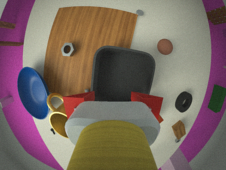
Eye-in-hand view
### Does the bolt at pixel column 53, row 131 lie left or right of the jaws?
left

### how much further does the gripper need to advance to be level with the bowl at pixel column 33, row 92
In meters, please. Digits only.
0.055

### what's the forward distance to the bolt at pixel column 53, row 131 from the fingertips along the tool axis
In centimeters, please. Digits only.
5.0

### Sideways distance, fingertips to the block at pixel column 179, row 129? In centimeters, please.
right: 23.7

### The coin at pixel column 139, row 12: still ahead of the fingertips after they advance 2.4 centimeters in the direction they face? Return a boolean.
true

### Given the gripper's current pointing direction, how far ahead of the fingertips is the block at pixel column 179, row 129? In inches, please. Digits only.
1.0

